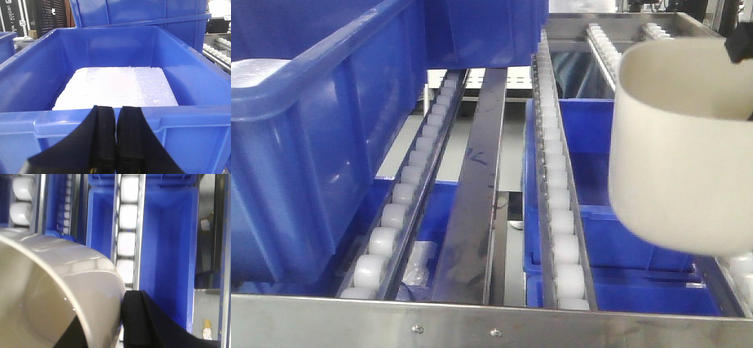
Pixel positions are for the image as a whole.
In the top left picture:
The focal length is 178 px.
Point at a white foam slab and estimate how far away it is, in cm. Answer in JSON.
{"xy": [115, 87], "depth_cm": 40.6}
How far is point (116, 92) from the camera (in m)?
0.39
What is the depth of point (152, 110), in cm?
18.0
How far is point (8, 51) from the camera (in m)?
0.60
